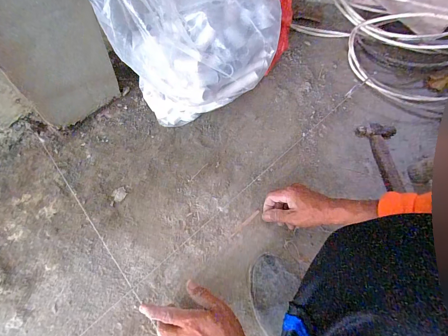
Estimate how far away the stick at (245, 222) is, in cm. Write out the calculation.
Endpoints: (230, 236), (260, 210)
Physical size ≈ 8.1 cm
Apparent size = √((260 - 230)² + (236 - 210)²) = 40 px
Focal length ≈ 270 px
Distance from the camera = focal length · physical size / apparent size = 270 · 8.1 / 40 = 54.7 cm
